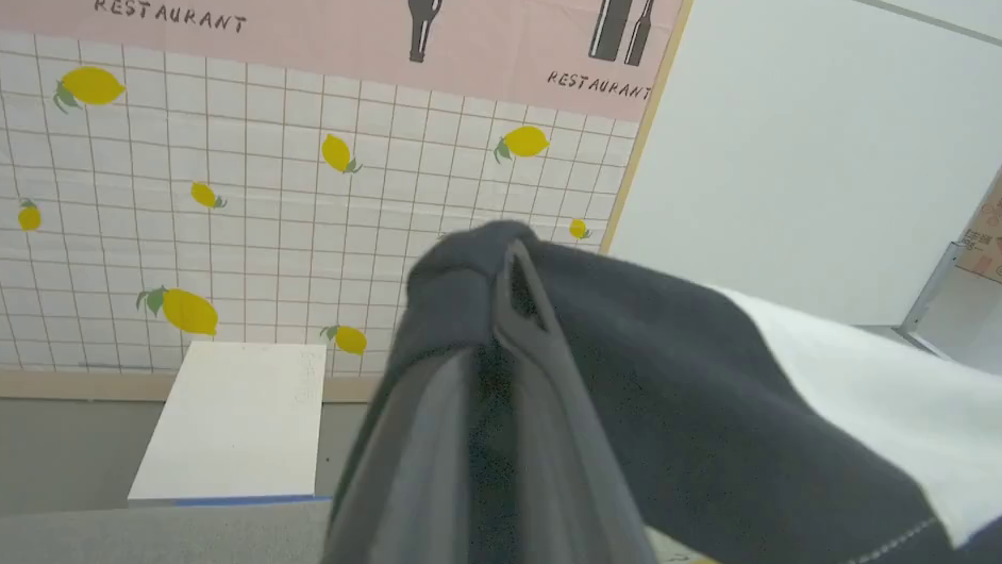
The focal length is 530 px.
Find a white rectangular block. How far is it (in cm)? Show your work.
Position in the image: (235, 423)
Endpoints: (158, 420), (320, 425)
Size in the image = sqrt((320 - 158)**2 + (425 - 420)**2) = 162 px
True size ~ 22.4 cm
Distance = focal length * true size / size in the image = 530 * 22.4 / 162 = 73.3 cm
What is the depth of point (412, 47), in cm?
72.2
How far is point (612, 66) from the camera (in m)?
0.790
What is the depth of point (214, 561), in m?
0.382
